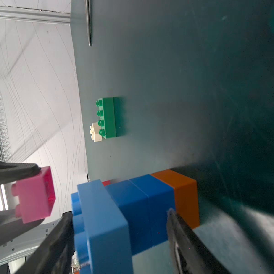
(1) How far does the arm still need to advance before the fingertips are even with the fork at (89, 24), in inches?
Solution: 14.3 inches
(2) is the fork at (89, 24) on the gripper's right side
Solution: Nope
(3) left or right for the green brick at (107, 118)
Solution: Left
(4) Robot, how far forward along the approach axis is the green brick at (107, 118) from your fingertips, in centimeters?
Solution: 17.7 centimeters
